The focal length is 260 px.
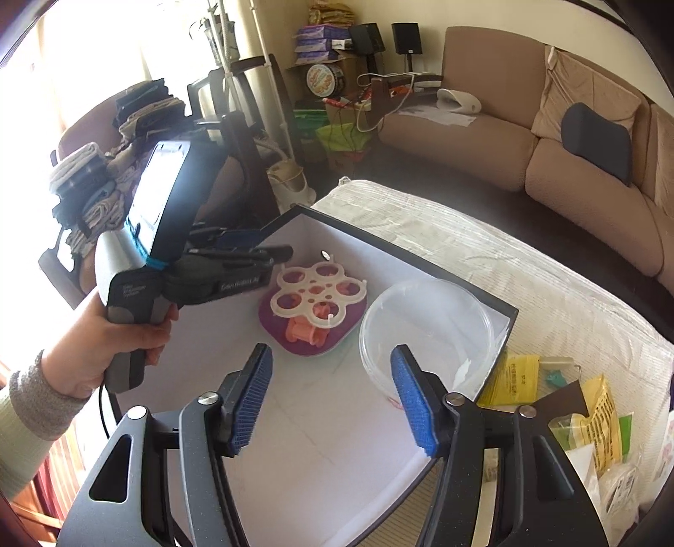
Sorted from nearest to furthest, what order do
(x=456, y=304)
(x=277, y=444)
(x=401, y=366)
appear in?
(x=401, y=366)
(x=456, y=304)
(x=277, y=444)

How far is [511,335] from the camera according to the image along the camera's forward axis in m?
0.261

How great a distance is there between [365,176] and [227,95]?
751mm

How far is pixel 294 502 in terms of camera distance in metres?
0.191

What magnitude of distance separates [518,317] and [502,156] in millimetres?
650

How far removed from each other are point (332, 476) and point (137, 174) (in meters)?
1.007

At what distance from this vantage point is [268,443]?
0.239 m

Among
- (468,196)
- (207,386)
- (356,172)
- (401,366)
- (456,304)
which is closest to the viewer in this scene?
(401,366)

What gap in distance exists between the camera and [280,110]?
0.997 m

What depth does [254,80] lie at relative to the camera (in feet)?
3.505

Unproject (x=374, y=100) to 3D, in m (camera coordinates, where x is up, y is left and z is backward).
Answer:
(0.725, -0.180, -0.868)

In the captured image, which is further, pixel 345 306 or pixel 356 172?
pixel 356 172

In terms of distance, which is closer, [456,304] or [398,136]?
[456,304]

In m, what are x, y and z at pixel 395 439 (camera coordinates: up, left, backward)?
(-0.162, -0.066, -0.223)

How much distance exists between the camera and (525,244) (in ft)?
1.075

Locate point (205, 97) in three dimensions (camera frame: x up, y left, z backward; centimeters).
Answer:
(91.1, 62.7, -96.2)

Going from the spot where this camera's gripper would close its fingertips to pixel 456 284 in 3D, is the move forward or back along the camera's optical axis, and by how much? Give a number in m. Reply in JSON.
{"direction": "forward", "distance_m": 0.070}

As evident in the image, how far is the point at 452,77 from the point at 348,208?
3.781 ft

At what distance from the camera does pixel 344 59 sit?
1.111 m

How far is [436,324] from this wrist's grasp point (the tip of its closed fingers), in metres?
0.103

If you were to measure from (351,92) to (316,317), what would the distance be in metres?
1.512

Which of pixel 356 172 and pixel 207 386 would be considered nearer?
pixel 207 386

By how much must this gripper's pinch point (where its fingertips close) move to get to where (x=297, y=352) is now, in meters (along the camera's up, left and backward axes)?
(-0.044, 0.037, -0.149)

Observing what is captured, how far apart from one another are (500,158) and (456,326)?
76.1 cm

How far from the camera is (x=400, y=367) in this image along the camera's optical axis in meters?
0.103

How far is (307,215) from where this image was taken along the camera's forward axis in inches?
12.22

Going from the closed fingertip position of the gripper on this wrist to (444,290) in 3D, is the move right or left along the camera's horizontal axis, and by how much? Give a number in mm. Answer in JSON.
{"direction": "right", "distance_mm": 92}
